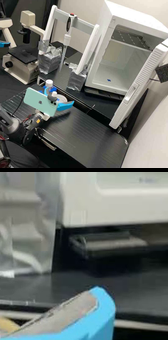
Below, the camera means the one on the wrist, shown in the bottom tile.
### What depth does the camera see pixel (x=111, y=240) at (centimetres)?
about 38.5 centimetres

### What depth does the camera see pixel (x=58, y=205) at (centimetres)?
about 36.1 centimetres

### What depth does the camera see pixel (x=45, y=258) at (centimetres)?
about 34.9 centimetres

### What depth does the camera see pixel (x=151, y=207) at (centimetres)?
about 40.5 centimetres

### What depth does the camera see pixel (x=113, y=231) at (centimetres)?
about 40.5 centimetres

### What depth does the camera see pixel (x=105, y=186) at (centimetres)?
about 38.4 centimetres

